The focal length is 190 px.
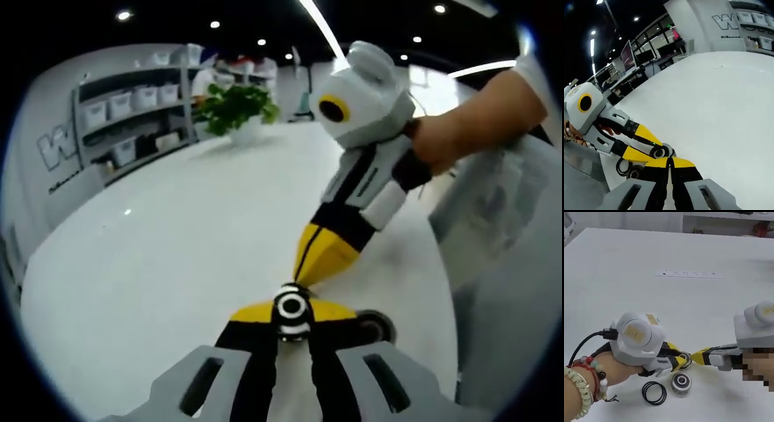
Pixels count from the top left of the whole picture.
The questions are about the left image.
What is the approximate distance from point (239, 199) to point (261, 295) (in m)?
0.201

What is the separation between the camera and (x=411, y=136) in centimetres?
11.6

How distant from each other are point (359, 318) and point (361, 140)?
0.454ft

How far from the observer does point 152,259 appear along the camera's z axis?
0.192 m

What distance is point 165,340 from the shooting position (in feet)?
0.351

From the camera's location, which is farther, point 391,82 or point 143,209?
point 143,209

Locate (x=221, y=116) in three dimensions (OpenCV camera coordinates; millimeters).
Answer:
(-264, -399, 645)

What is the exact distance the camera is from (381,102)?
97 mm

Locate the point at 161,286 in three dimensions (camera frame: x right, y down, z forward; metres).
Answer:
(-0.134, 0.076, 0.156)

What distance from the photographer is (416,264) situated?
0.159 m

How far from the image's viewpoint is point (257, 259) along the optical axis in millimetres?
189

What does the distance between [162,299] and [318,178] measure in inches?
13.26

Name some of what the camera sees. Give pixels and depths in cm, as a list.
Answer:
- wheel [292,309]: 12.1 cm

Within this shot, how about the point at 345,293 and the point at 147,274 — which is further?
the point at 147,274

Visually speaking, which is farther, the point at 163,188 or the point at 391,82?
the point at 163,188

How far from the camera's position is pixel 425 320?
0.346ft

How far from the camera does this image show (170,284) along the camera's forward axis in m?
0.160

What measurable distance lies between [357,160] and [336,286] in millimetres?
112
